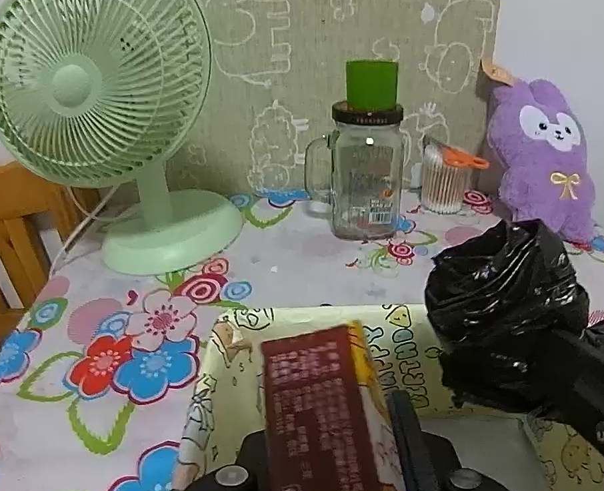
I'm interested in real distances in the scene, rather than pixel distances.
[request] The spot at pixel (x=35, y=475) from the spot at pixel (x=127, y=400), distance?
[reply] Roughly 9.6 centimetres
[request] Looking at this photo, what's the depth of the spot at pixel (x=221, y=23)?
[reply] Roughly 45.4 centimetres
[request] Report the depth value at the spot at pixel (x=515, y=239).
[reply] Roughly 9.7 centimetres
